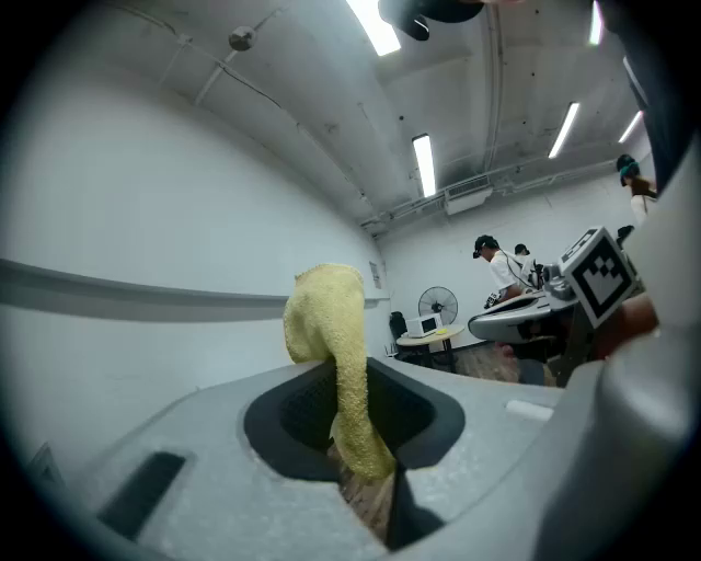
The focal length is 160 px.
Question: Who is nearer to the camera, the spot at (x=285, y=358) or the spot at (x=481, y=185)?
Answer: The spot at (x=285, y=358)

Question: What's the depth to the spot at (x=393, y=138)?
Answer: 184 cm

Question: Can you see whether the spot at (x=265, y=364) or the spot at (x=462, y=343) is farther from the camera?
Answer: The spot at (x=462, y=343)

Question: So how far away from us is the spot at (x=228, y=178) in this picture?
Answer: 100 cm

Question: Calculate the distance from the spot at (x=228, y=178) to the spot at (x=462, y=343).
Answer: 431 cm

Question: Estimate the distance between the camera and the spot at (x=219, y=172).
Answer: 93 cm

